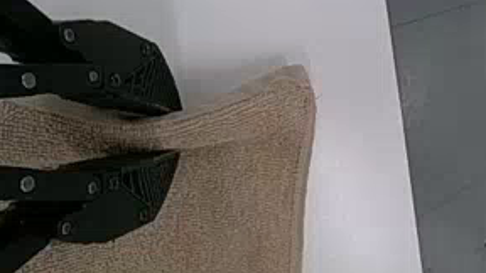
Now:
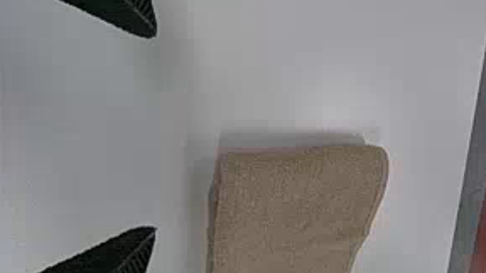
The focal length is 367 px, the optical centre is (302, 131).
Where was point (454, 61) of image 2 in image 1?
[362, 205]
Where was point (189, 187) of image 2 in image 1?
out of view
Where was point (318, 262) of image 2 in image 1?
out of view
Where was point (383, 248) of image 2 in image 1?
out of view
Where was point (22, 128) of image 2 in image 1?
out of view
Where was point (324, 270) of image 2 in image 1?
out of view
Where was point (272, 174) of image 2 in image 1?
out of view
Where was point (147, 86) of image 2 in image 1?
out of view
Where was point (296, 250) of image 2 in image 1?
out of view
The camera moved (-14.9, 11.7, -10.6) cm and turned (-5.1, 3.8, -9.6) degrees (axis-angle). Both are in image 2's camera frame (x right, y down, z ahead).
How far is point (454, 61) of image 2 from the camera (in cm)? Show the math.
Match in image 1: (362, 205)
Lens distortion: small
Without the rotation = (362, 205) rotated by (5.1, -3.8, 9.6) degrees = (326, 178)
Parallax in x = 326 − 454 = -128 px
Pixels from centre = 326 − 302 = 24 px
Depth = (focal length × move right − pixels from centre × move ahead) / parallax = (367 × (-14.9) − 24 × (-10.6)) / (-128) = (-5468.3 − (-254.4)) / (-128) = -5213.9 / (-128) = 40.7 cm
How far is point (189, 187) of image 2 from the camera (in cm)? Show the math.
Match in image 1: out of view, so can't triangulate
Estimated depth ≈ 28.5 cm
